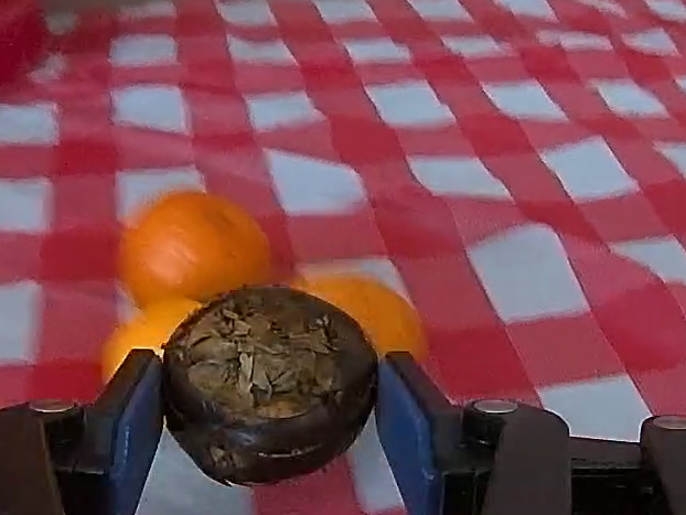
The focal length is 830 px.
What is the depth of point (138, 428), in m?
0.113
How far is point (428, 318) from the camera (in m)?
0.237
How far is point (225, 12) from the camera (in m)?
0.441
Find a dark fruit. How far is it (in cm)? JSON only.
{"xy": [269, 377], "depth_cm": 13.0}
